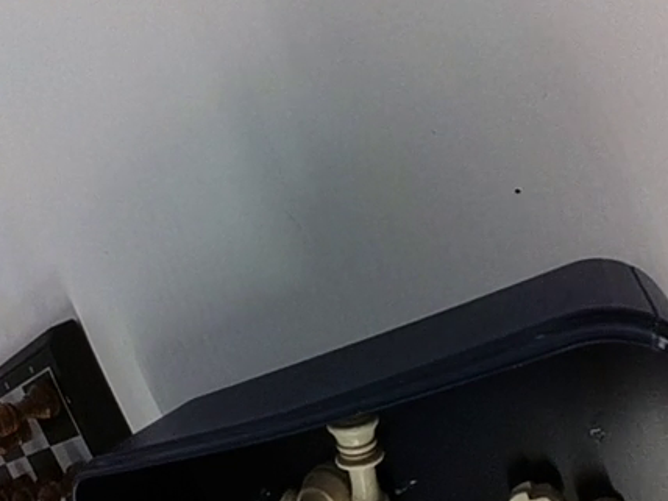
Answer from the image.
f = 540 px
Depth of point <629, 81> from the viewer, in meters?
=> 0.12 meters.
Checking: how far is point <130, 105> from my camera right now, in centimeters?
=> Point <130, 105> sits about 19 centimeters away.
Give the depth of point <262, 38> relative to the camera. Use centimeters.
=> About 16 centimeters from the camera.
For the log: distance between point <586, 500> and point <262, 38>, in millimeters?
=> They're about 173 millimeters apart.
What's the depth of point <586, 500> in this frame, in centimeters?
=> 13 centimeters, roughly.
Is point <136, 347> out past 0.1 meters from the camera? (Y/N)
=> Y
